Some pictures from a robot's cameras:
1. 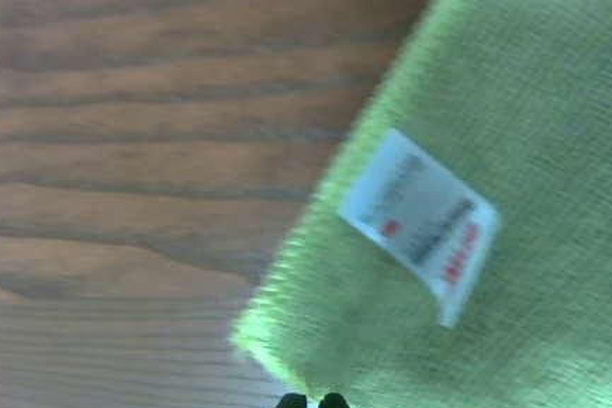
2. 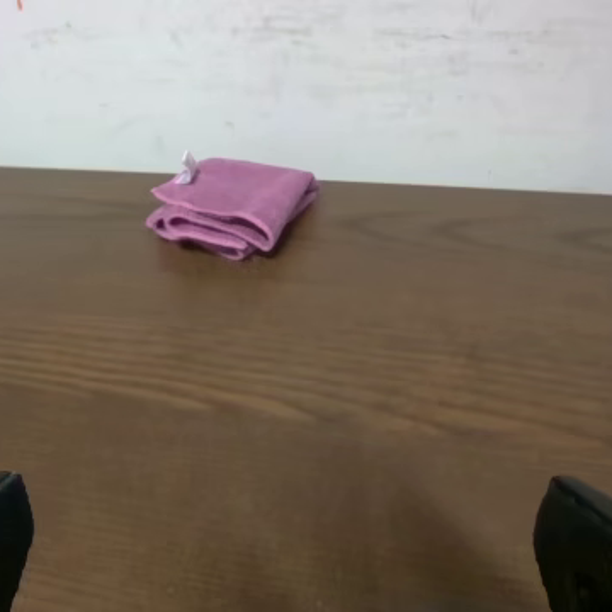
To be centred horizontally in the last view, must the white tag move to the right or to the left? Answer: Right
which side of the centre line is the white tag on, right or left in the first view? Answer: Right
